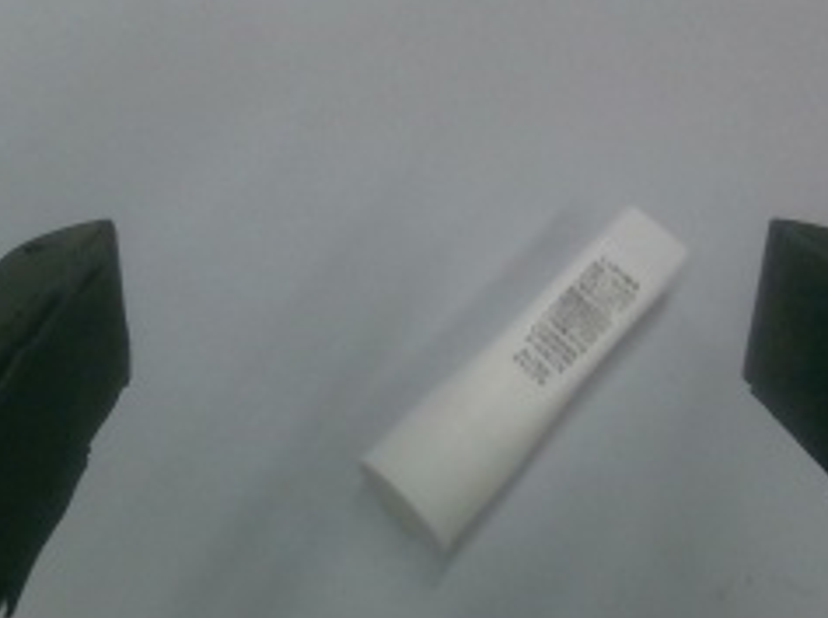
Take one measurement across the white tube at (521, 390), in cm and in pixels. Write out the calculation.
Real span ≈ 9.2 cm
Edges: (401, 511), (675, 237)
Span in the image = sqrt((675 - 401)^2 + (511 - 237)^2) = 387 px
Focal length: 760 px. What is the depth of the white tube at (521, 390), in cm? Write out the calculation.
Distance from the camera = focal length * real span / span in the image = 760 * 9.2 / 387 = 18.1 cm
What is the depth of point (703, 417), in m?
0.179
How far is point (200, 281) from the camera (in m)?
0.191
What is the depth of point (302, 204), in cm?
20.2
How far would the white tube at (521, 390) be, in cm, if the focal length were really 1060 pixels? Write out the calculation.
Distance from the camera = focal length * real span / span in the image = 1060 * 9.2 / 387 = 25.2 cm
